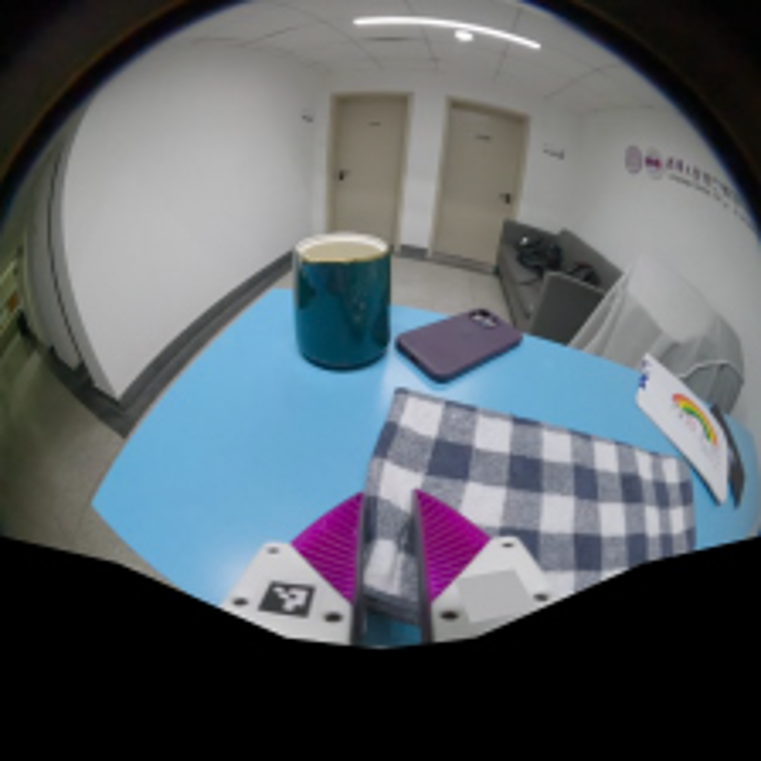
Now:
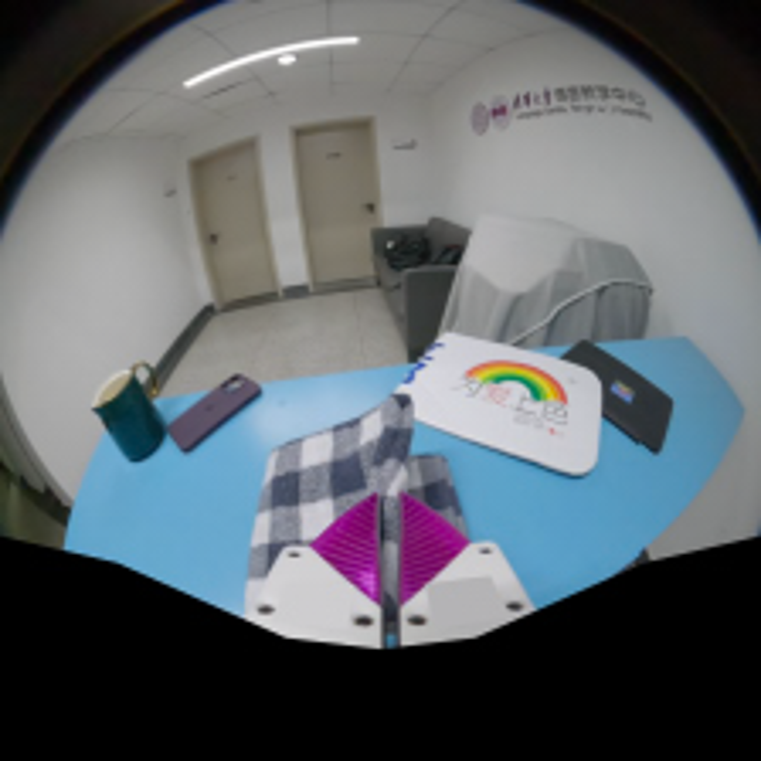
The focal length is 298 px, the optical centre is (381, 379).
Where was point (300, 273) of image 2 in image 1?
[423, 236]
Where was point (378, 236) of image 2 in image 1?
[511, 228]
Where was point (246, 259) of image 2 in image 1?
[370, 206]
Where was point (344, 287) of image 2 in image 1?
[462, 265]
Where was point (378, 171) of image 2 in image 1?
[524, 167]
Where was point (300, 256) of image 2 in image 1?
[427, 221]
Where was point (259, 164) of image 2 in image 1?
[408, 120]
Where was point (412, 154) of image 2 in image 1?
[559, 164]
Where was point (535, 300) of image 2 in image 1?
[684, 353]
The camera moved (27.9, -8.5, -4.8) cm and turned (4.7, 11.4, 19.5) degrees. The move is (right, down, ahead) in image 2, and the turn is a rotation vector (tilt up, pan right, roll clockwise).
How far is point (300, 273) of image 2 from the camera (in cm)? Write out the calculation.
In image 1: (423, 236)
Lens distortion: too large to triangulate
Estimated depth ≈ 332.5 cm
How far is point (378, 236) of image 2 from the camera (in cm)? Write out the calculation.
In image 1: (511, 228)
Lens distortion: too large to triangulate
Estimated depth ≈ 303.7 cm
